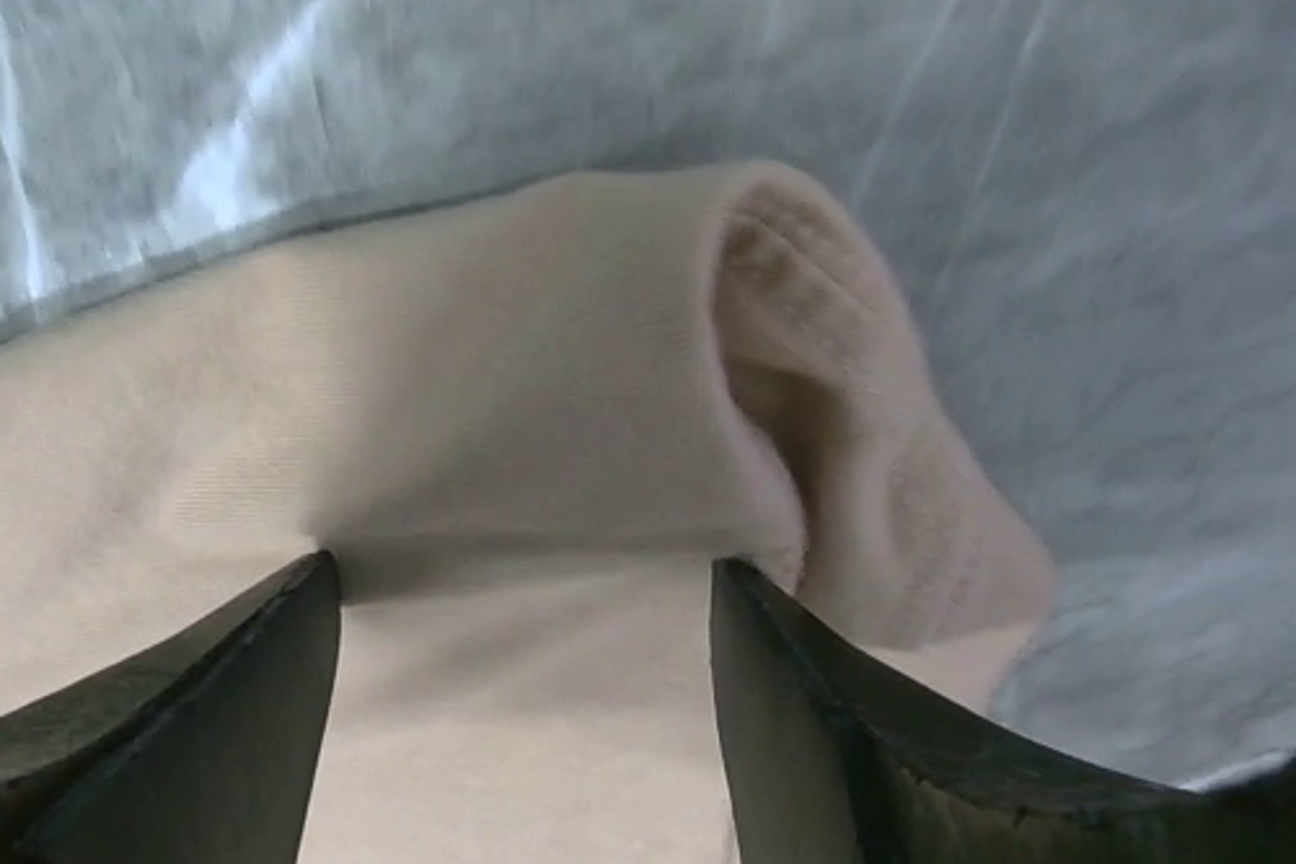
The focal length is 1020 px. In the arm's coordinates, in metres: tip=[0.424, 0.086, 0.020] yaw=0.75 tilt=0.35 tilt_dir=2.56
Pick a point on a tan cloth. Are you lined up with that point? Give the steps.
Tan cloth: pixel (474, 399)
Going straight down, the gripper lands at: (521, 573)
Gap right in the picture ≈ -0.005 m
Gap up in the picture ≈ 0.031 m
Picture right, in the arm's axes = (cos(yaw), sin(yaw)) = (cos(0.75), sin(0.75)) = (0.732, 0.682)
Picture up, in the arm's axes = (-sin(yaw), cos(yaw)) = (-0.682, 0.732)
Move = gap right × picture right + gap up × picture up = -0.005 × (0.732, 0.682) + 0.031 × (-0.682, 0.732) = (-0.025, 0.019) m
Goal = tip + move = (0.424, 0.086) + (-0.025, 0.019) = (0.399, 0.105) m
Distance to move = √((-0.025)² + 0.019²) = 0.031 m
Lined up (within 0.02 m)? 0.031 ≥ 0.02, so no
